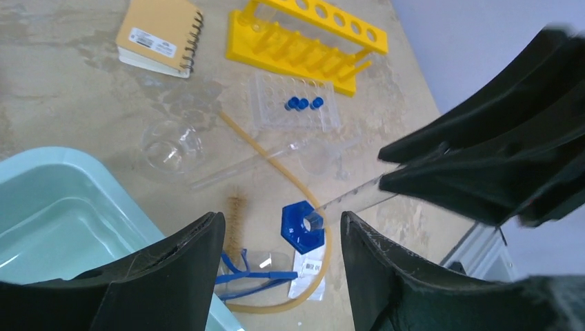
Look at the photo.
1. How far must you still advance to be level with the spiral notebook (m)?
0.276
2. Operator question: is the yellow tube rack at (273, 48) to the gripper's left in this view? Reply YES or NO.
YES
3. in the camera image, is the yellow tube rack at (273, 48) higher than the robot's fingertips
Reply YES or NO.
YES
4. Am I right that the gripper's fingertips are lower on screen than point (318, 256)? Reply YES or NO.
NO
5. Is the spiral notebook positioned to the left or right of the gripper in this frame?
left
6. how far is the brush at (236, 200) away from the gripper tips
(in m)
0.246
